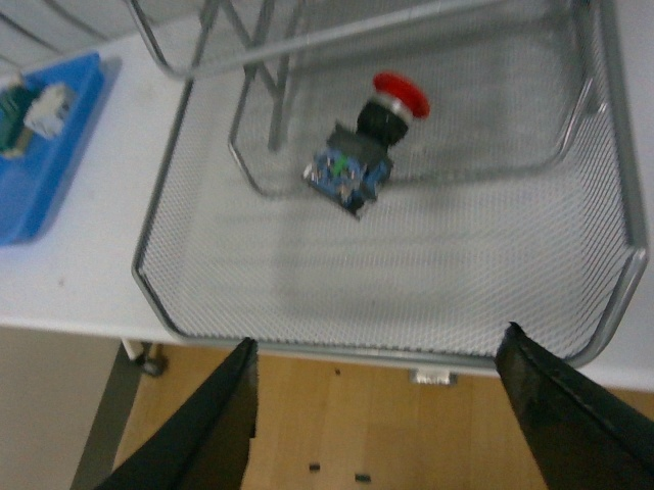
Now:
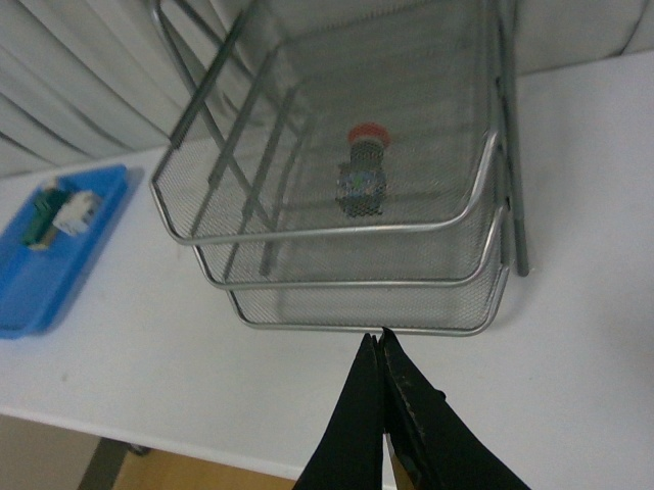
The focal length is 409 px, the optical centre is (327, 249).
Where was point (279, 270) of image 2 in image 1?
[291, 144]
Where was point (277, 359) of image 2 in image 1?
[296, 238]
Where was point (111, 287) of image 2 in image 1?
[100, 186]
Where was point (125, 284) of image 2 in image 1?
[115, 181]
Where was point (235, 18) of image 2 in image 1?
out of view
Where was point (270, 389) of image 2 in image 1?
[290, 269]
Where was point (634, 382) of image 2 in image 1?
out of view
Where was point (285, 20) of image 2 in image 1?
out of view
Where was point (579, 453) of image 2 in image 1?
out of view
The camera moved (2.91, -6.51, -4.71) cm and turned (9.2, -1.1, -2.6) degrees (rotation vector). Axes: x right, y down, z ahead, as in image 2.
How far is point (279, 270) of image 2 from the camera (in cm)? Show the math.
In image 1: (291, 144)
Lens distortion: small
Without the rotation = (291, 144) rotated by (-9.2, 1.1, 2.6) degrees = (303, 211)
Parallax in y = 211 - 270 = -59 px
Pixels from centre = 211 - 249 = -38 px
Depth = (focal length × move down - pixels from centre × move ahead) / parallax = (409 × (-6.51) - (-38) × (-4.71)) / (-59) = (-2662.59 - 178.98) / (-59) = -2841.57 / (-59) = 48.2 cm
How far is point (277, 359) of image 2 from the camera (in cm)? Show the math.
In image 1: (296, 238)
Lens distortion: small
Without the rotation = (296, 238) rotated by (-9.2, 1.1, 2.6) degrees = (303, 303)
Parallax in y = 303 - 359 = -56 px
Pixels from centre = 303 - 249 = 54 px
Depth = (focal length × move down - pixels from centre × move ahead) / parallax = (409 × (-6.51) - 54 × (-4.71)) / (-56) = (-2662.59 - (-254.34)) / (-56) = -2408.25 / (-56) = 43.0 cm
